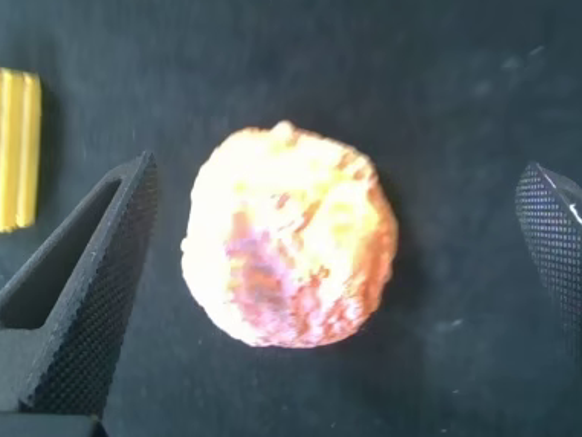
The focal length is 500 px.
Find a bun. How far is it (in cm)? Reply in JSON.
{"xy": [291, 236], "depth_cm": 14.9}
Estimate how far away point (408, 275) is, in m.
0.19
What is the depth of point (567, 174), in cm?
17.8
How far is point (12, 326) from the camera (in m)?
0.08
